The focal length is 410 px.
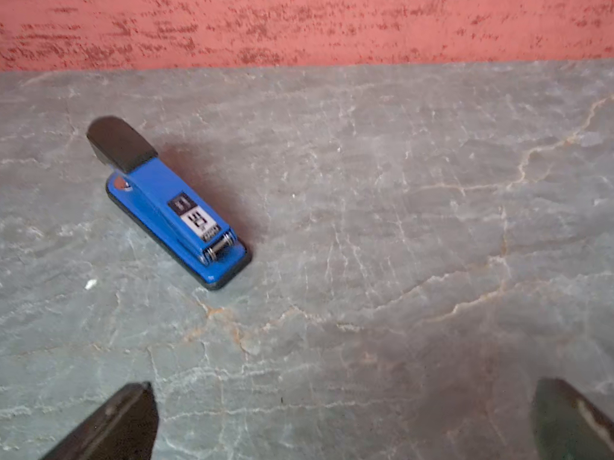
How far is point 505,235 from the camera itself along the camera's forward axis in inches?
10.72

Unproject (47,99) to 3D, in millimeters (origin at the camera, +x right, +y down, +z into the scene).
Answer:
(-290, -140, 466)

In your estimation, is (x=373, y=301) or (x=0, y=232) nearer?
(x=373, y=301)

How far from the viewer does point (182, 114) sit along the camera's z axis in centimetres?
41.5

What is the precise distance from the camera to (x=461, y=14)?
15.09 inches

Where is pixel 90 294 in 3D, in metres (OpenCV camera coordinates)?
(-0.143, 0.038, 0.289)

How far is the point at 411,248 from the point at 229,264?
0.399 feet

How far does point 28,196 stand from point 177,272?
17.4 cm

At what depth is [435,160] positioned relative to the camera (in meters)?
0.326

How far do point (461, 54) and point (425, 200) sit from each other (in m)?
0.209

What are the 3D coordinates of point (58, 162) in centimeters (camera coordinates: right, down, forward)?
(-22.9, -6.1, 39.0)

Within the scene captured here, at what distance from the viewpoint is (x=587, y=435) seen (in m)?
0.080

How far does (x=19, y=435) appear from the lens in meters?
0.238

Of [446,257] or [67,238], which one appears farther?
[67,238]

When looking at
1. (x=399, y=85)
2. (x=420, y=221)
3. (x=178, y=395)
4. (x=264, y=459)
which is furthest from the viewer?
(x=399, y=85)

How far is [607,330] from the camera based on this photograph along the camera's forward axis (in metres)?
0.224

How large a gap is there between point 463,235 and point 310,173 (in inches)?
5.13

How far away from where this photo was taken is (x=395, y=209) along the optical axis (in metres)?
0.299

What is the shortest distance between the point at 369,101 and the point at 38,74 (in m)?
0.414

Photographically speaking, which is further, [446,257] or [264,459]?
[446,257]

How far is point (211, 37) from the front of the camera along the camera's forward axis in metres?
0.456

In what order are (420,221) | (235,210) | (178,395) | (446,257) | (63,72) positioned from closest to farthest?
(178,395) < (446,257) < (420,221) < (235,210) < (63,72)

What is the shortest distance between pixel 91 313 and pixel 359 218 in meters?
0.187
